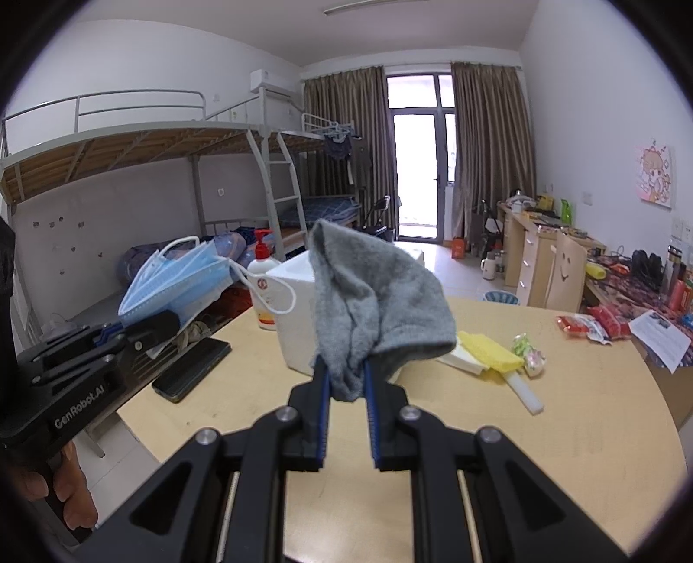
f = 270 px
ok so the spot at pixel x=311, y=206 and the spot at pixel x=262, y=429, which one is further away from the camera in this shot
A) the spot at pixel x=311, y=206
B) the spot at pixel x=262, y=429

A

So how far away from us is the spot at pixel x=142, y=242 in this picture?
A) 6 ft
B) 14 ft
C) 9 ft

A

Could you estimate how far the spot at pixel x=230, y=88 is from the camera?
A) 2 ft
B) 4 ft
C) 7 ft

C

Measure the spot at pixel x=311, y=206 to the spot at pixel x=335, y=507, straight line.
A) 51 ft
B) 12 ft
C) 24 ft
D) 106 ft

B

In the actual world, the spot at pixel x=262, y=429 is how far from the spot at pixel x=362, y=93?
A) 13 ft
B) 7 ft

A

